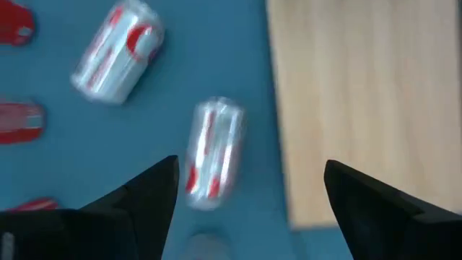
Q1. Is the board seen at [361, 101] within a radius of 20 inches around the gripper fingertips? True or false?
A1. True

